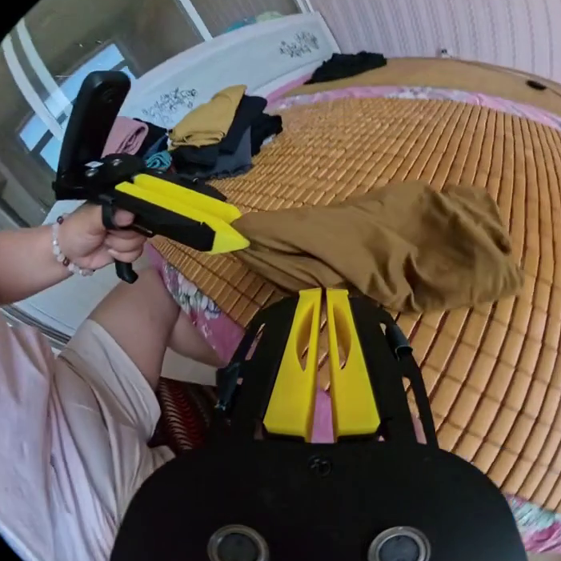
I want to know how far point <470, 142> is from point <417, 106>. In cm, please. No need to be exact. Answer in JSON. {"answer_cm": 30}
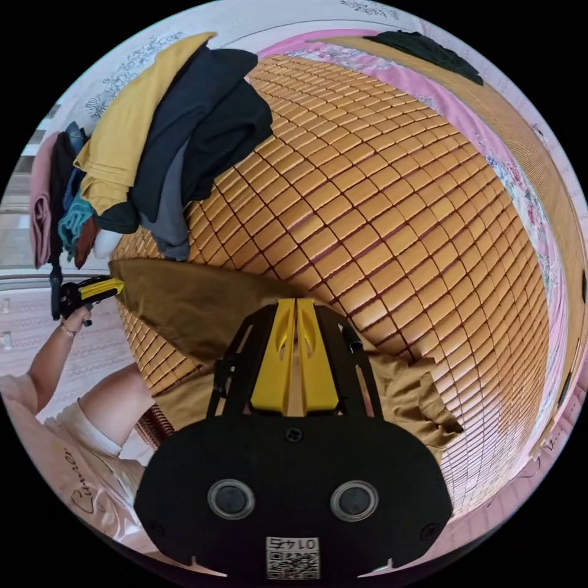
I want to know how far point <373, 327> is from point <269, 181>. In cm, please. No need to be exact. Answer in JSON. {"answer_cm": 24}
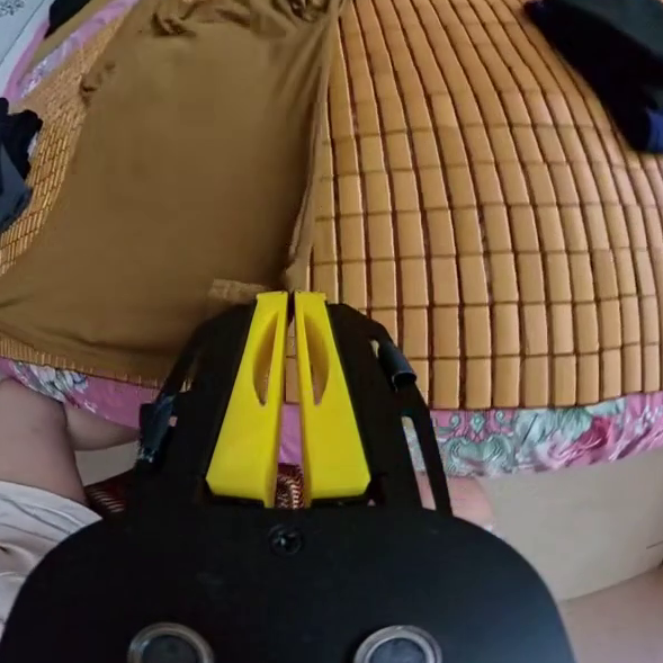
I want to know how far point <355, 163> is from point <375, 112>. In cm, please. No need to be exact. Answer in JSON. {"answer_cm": 7}
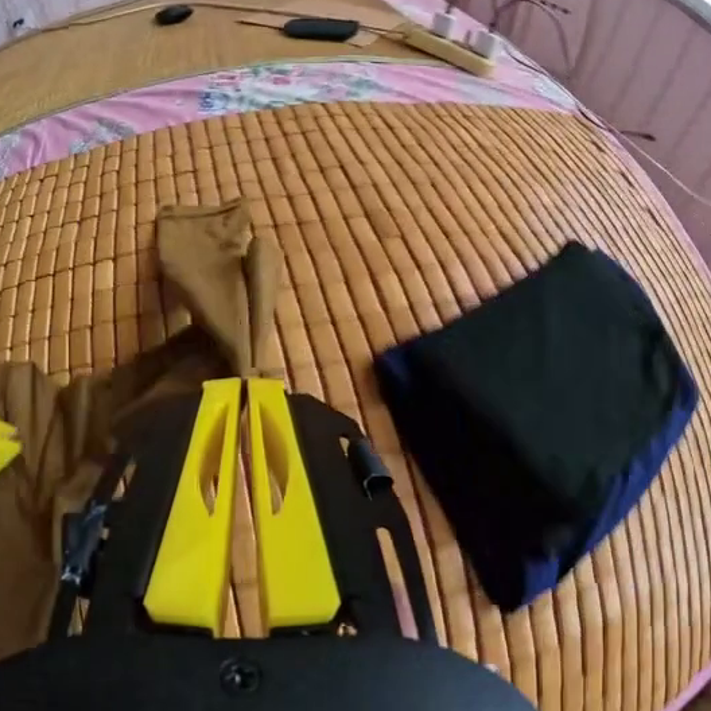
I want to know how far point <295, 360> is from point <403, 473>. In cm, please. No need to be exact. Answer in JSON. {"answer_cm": 12}
